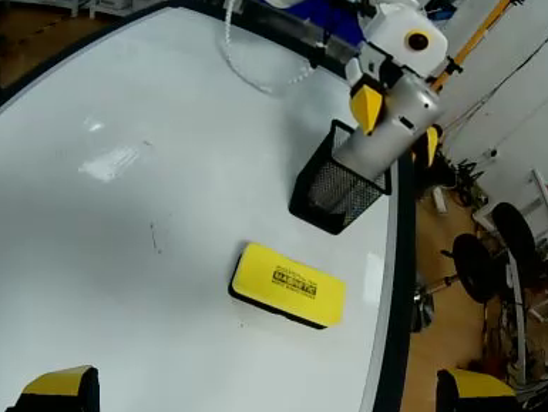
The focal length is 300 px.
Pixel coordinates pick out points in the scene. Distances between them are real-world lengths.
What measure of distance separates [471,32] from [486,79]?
43.6 centimetres

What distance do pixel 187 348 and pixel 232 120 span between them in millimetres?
300

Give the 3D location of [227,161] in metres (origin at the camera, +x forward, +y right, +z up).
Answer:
(0.359, -0.056, 0.054)

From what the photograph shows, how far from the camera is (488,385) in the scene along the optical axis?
0.062m

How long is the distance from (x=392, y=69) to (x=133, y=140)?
306mm

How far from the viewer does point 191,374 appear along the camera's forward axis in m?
0.216

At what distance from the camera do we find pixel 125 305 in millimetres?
226

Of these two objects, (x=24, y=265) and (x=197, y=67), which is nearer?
(x=24, y=265)

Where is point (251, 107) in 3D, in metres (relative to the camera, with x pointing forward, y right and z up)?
(0.438, -0.034, 0.150)

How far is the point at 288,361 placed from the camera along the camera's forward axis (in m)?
0.253

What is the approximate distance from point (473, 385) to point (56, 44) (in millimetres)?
2455

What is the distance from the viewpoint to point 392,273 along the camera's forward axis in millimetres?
365

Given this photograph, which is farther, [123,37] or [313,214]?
[123,37]

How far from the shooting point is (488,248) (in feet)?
7.022

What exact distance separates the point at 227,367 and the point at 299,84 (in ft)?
1.600

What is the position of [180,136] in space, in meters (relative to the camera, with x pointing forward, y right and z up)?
(0.355, -0.115, 0.089)

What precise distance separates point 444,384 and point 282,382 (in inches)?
7.93

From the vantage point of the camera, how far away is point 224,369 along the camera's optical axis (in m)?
0.228

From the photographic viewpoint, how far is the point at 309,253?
0.331 meters

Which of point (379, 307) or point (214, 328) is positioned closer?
point (214, 328)

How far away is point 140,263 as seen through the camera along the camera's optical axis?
25.3cm

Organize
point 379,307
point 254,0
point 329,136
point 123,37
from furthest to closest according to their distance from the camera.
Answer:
point 254,0, point 123,37, point 379,307, point 329,136

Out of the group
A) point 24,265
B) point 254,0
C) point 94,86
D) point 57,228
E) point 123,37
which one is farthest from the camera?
point 254,0
